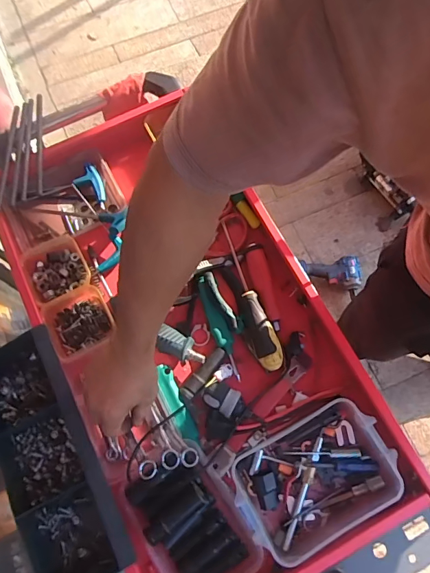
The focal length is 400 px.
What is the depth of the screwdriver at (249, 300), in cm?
56.7
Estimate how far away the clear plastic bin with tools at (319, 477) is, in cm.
49.2
